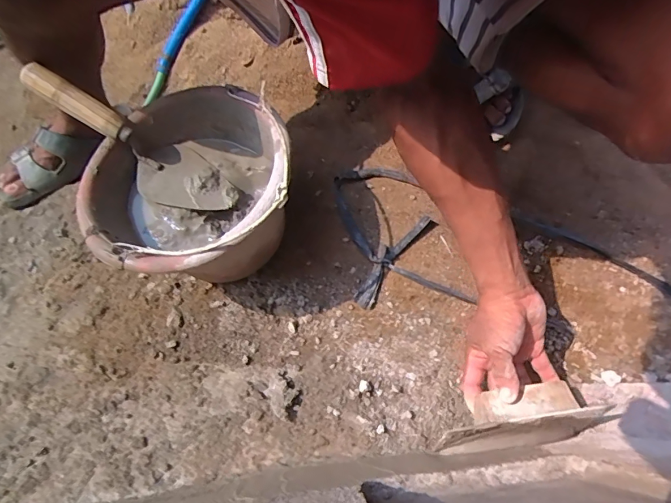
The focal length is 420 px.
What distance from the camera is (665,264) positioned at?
1.826 feet

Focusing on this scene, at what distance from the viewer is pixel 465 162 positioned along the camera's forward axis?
0.416m

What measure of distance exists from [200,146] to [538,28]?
1.310ft

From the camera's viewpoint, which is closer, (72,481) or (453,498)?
(453,498)

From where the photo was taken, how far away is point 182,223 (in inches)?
20.42

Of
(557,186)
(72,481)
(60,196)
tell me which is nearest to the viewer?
(72,481)

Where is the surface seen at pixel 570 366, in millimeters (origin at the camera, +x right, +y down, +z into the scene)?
(282, 138, 513)

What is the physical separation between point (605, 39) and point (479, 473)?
357mm

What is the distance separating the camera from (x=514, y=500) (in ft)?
0.990

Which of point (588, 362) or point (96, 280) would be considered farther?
point (96, 280)

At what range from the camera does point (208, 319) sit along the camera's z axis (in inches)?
21.92

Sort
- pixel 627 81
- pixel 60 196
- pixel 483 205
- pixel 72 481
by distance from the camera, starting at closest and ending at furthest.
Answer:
pixel 627 81
pixel 483 205
pixel 72 481
pixel 60 196

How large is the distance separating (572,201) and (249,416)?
19.63 inches

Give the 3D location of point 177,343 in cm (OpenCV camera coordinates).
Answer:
(-20.4, 11.9, 54.2)

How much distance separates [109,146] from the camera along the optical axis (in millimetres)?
511

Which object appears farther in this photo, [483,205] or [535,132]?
[535,132]

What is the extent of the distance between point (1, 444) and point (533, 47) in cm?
69.9

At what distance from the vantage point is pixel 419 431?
482 mm

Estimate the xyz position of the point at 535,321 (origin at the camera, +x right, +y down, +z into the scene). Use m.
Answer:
(0.204, 0.071, 0.435)

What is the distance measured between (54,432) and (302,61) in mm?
605

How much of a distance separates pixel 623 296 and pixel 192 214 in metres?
0.552

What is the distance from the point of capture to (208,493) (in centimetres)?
41.3

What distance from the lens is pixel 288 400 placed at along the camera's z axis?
0.501 meters
